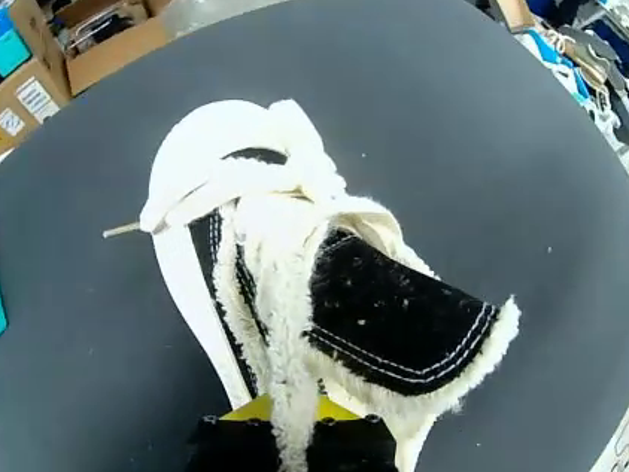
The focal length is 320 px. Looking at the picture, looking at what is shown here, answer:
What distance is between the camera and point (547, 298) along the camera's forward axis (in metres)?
0.23

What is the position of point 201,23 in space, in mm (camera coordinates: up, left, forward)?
(1328, 641, 1511)

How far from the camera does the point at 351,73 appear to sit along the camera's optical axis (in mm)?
300

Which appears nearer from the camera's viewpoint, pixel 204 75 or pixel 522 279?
pixel 522 279

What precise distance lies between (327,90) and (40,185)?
31.4 cm

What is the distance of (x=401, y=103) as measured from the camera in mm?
289

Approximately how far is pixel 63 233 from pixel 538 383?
44.7 cm

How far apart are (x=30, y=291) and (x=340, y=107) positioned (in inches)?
13.33

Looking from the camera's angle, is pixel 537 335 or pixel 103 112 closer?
pixel 537 335

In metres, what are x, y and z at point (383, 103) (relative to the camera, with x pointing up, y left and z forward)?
(0.132, -0.069, 0.287)

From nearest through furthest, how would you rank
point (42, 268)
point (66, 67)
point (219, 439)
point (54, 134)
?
point (219, 439), point (42, 268), point (54, 134), point (66, 67)

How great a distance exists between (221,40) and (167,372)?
0.36 meters

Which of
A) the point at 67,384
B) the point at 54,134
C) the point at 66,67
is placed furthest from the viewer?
the point at 66,67

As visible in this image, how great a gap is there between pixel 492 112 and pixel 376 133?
0.16m

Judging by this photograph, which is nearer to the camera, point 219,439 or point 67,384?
point 219,439

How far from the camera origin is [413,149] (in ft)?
0.88

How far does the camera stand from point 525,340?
0.21 meters

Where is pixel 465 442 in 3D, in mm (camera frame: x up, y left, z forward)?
(-153, -121, 183)

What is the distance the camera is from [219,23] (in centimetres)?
33.4

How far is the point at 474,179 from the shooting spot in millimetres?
264

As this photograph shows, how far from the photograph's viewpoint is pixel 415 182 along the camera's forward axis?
0.26m

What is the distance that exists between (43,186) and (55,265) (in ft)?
0.33

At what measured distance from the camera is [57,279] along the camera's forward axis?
0.676 feet
